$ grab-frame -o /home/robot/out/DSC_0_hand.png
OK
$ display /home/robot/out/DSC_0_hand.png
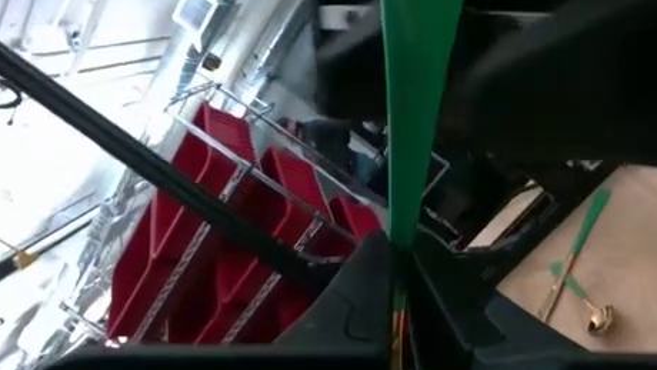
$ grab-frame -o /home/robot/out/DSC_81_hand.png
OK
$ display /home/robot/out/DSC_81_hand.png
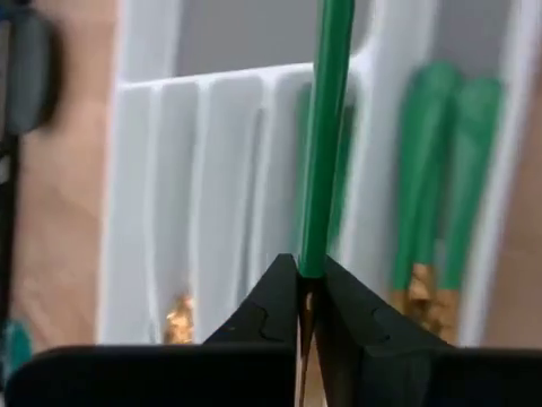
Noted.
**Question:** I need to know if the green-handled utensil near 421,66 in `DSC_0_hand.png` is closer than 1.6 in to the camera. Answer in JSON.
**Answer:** {"result": false}

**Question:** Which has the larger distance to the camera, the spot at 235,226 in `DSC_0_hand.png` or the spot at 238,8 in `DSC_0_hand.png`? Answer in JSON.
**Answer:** {"result": "spot at 238,8 in `DSC_0_hand.png`"}

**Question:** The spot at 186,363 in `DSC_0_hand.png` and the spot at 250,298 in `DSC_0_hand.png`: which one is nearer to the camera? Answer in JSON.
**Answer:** {"result": "spot at 186,363 in `DSC_0_hand.png`"}

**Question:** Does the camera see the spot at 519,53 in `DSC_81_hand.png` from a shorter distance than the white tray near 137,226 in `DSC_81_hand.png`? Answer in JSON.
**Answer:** {"result": true}

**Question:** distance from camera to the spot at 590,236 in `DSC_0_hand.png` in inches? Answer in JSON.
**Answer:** {"result_in": 21.2}

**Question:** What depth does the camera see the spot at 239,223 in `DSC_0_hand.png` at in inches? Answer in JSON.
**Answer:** {"result_in": 29.3}

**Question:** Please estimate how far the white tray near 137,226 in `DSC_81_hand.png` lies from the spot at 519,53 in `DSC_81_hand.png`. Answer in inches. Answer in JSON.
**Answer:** {"result_in": 12.4}

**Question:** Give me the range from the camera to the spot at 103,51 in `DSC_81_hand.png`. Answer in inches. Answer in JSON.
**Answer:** {"result_in": 17.5}

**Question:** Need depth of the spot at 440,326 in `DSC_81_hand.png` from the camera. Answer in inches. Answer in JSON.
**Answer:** {"result_in": 6.6}

